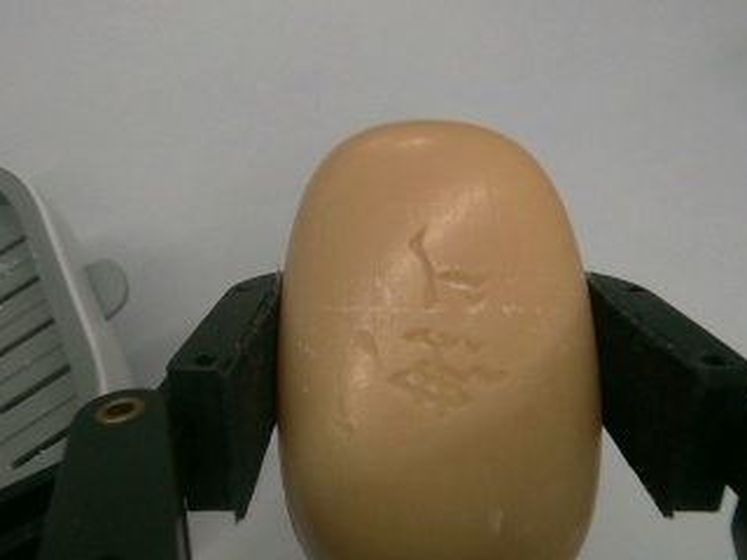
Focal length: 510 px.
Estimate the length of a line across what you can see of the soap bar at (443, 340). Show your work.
True span ≈ 5.3 cm
Edges: (281, 340), (594, 340)
Span in pixels = 594 − 281 = 313 px
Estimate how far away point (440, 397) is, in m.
0.076
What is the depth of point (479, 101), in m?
0.261
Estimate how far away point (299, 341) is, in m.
0.082
